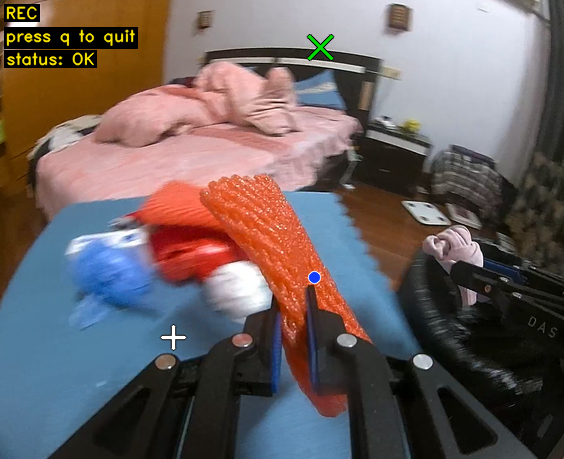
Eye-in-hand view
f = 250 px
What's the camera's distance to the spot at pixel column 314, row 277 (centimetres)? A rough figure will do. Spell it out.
twelve centimetres
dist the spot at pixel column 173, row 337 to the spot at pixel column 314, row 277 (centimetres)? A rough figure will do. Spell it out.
seventeen centimetres
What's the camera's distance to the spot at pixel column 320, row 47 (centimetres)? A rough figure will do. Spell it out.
one hundred seventy-eight centimetres
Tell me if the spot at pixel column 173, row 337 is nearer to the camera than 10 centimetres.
no
